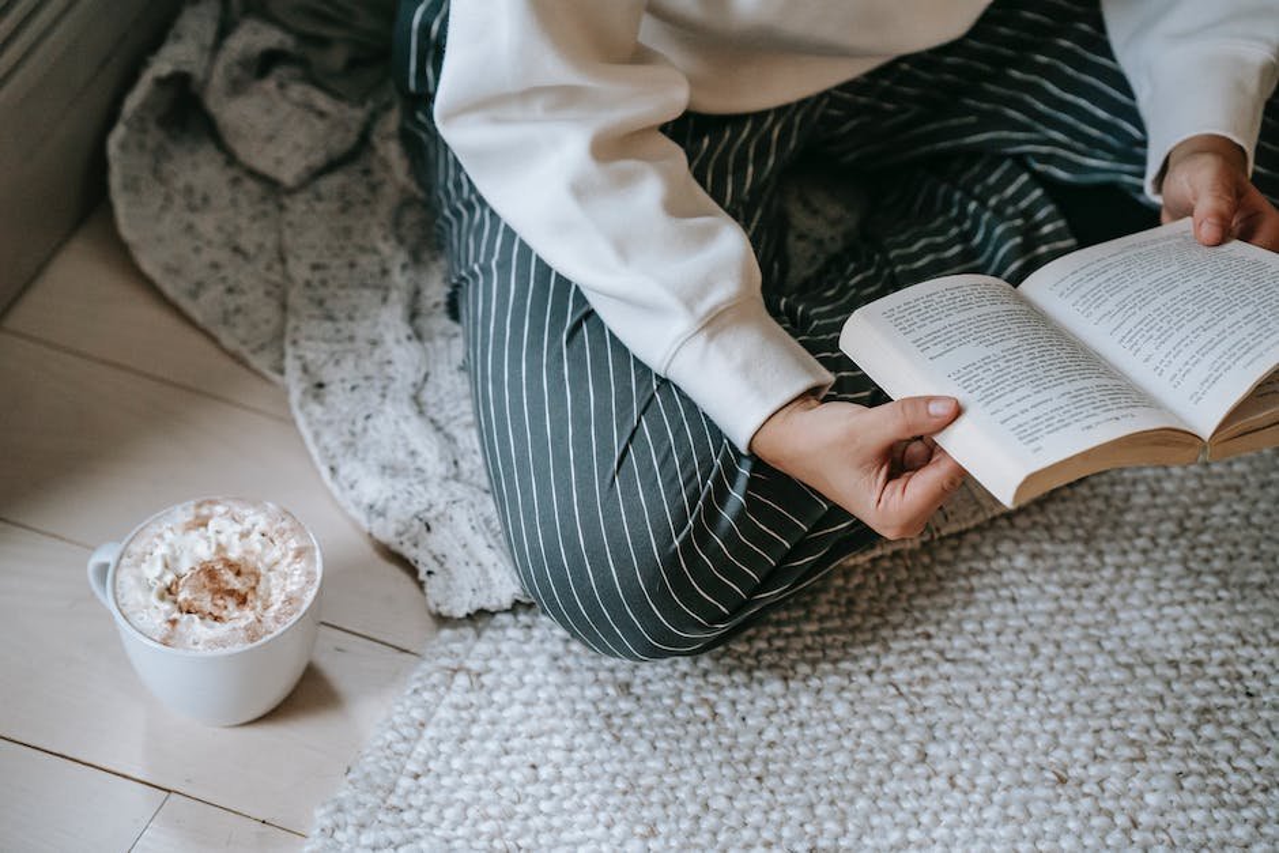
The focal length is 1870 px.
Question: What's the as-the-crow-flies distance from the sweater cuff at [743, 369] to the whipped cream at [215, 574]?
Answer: Approximately 28.7 cm.

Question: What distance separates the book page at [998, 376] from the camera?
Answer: Approximately 89.0 cm.

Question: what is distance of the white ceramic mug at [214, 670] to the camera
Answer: Approximately 94.7 cm.

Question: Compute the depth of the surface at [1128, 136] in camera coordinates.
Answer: Approximately 113.4 cm.

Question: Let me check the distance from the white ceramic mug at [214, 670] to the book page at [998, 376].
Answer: Approximately 41.6 cm.

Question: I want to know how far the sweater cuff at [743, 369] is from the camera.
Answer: Approximately 93.8 cm.

